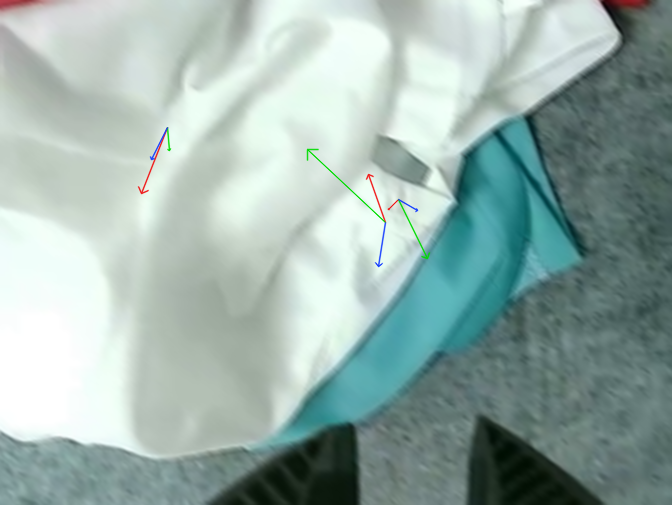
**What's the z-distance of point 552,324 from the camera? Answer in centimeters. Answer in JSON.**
{"estimate_cm": 26.7}

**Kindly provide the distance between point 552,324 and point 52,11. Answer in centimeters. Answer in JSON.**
{"estimate_cm": 17.9}

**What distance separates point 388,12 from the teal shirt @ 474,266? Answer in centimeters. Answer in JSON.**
{"estimate_cm": 8.2}

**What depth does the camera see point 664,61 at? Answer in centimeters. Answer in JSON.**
{"estimate_cm": 26.5}

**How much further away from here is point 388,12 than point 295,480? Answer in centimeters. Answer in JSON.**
{"estimate_cm": 12.2}

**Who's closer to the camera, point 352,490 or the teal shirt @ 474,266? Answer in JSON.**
{"estimate": "point 352,490"}

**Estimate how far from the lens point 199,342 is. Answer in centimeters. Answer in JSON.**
{"estimate_cm": 22.6}

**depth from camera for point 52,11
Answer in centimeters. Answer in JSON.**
{"estimate_cm": 20.8}

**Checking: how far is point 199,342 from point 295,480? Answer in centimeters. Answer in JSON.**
{"estimate_cm": 11.7}

